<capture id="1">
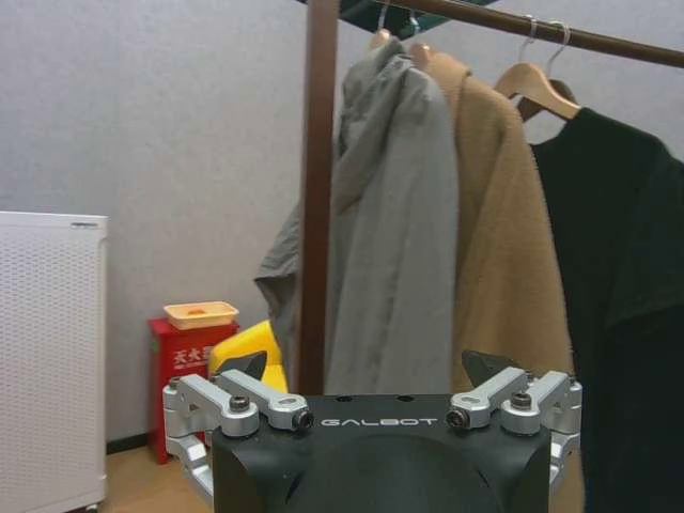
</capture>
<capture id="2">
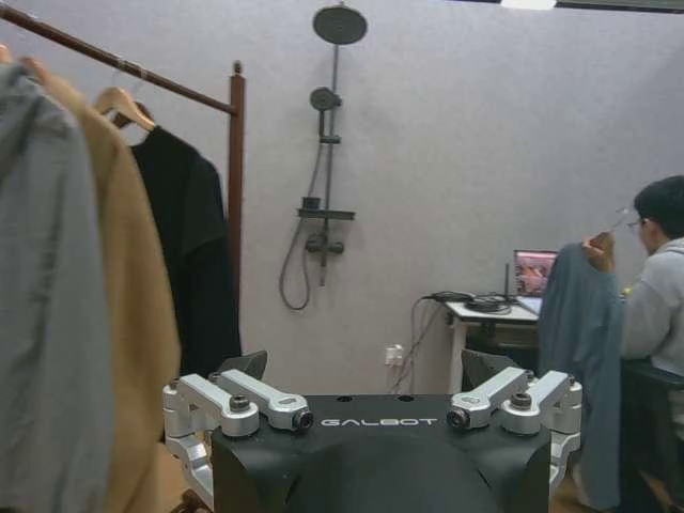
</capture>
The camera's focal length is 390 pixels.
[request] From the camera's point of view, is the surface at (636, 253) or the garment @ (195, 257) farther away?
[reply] the surface at (636, 253)
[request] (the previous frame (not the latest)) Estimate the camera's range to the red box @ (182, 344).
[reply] about 1.66 m
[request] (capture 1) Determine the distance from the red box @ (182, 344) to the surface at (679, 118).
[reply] about 2.03 m
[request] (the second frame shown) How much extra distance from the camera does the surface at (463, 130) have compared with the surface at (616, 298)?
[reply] about 0.87 m
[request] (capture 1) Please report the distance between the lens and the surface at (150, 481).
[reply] about 1.54 m
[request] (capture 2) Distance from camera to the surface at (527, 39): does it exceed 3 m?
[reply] no
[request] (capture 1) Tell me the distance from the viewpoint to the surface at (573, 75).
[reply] about 1.47 m
